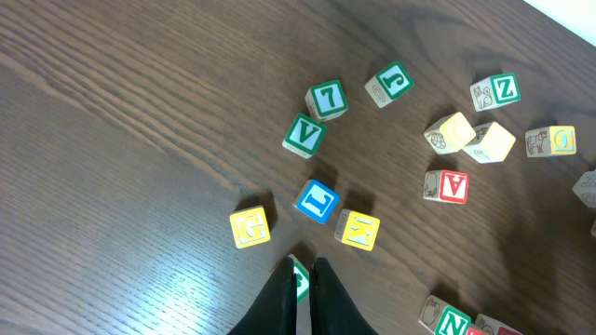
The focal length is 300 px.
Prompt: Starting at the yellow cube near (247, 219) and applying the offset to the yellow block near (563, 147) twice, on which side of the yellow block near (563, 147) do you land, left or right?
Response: right

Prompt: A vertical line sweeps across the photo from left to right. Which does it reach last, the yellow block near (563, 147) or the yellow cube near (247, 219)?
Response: the yellow block

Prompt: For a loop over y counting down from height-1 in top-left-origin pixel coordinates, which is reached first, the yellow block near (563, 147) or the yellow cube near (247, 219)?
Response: the yellow cube

